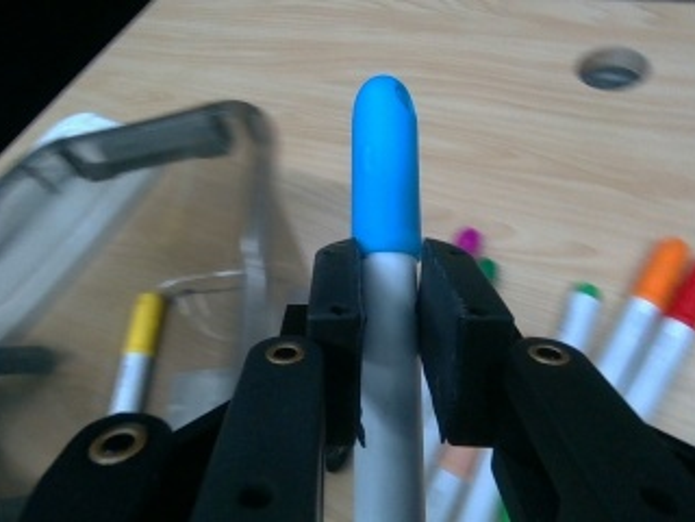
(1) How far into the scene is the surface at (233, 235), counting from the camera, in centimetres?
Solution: Estimated at 36.4 cm.
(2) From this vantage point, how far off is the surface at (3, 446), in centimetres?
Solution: Around 32.0 cm.
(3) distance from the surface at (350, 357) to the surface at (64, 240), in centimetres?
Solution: ~40.6 cm
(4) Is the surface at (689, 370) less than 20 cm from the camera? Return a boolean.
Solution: False
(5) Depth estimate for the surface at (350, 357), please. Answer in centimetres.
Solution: Roughly 7.7 cm.
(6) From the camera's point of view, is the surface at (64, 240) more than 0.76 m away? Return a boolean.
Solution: False
